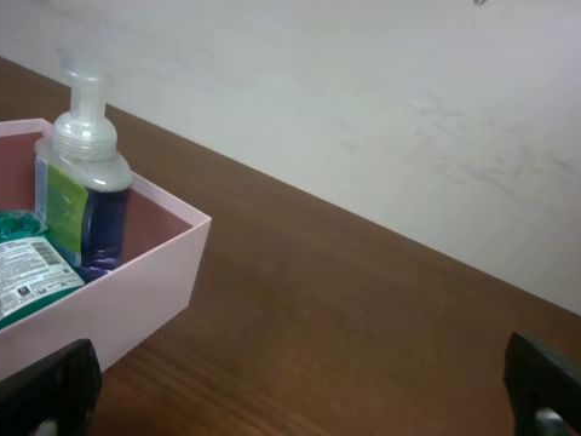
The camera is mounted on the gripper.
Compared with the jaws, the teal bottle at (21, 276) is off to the left.
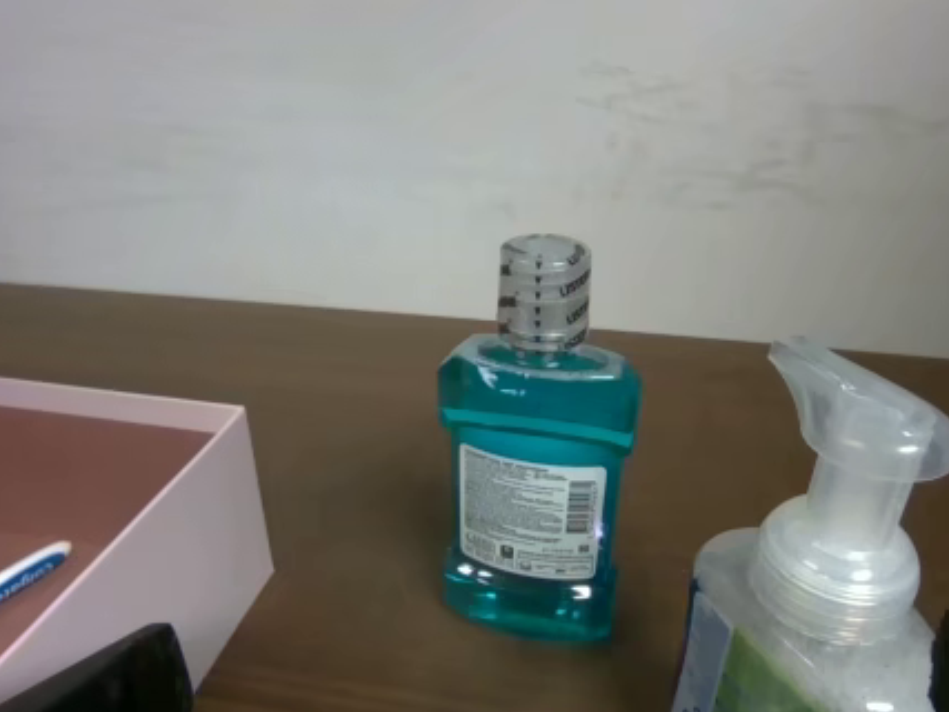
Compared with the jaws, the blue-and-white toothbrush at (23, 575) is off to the left.
